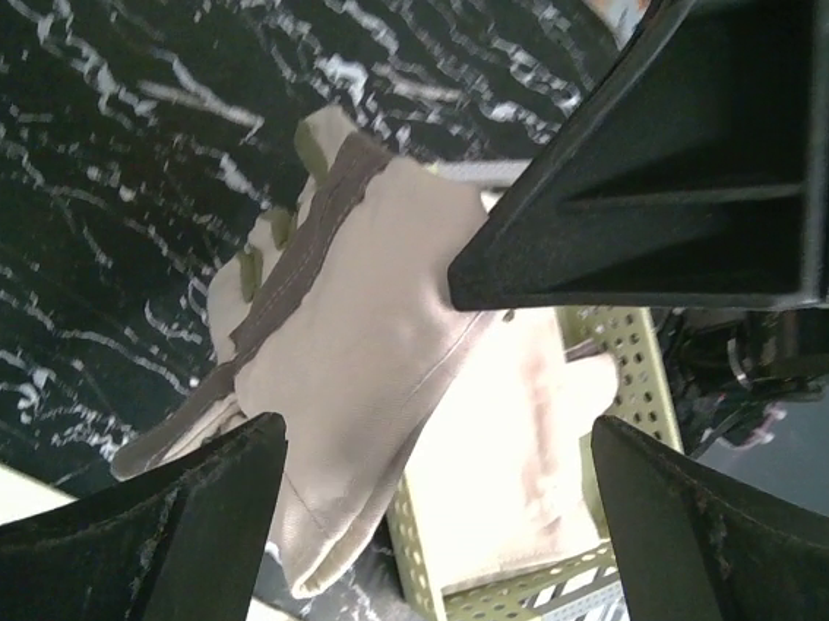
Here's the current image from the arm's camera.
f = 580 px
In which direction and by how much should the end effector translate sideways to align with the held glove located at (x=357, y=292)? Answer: left by 24 mm
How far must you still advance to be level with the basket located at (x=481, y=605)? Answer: 32 mm
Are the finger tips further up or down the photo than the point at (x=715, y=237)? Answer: down
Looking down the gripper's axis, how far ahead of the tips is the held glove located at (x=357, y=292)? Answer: 41 mm
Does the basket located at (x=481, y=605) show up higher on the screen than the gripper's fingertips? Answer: no
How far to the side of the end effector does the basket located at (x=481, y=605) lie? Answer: right by 27 mm
